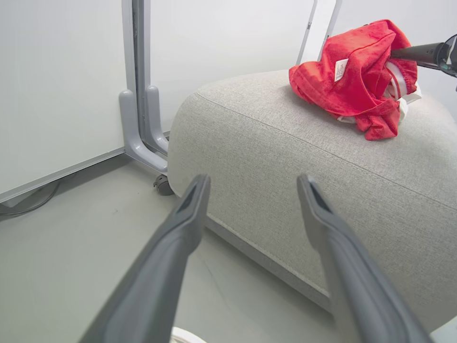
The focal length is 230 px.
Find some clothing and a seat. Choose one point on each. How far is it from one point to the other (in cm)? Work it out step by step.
Clothing: pixel (356, 81), depth ~ 31.6 cm
Seat: pixel (338, 191), depth ~ 31.2 cm
Offset across the image ~ 15.2 cm
Depth offset = 31.6 - 31.2 = 0.4 cm
Straight-line distance = sqrt(offset across the image**2 + depth offset**2) = sqrt(15.2**2 + 0.4**2) = 15.2 cm
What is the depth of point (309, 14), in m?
1.292
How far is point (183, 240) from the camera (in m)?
0.075
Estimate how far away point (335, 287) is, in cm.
6.3
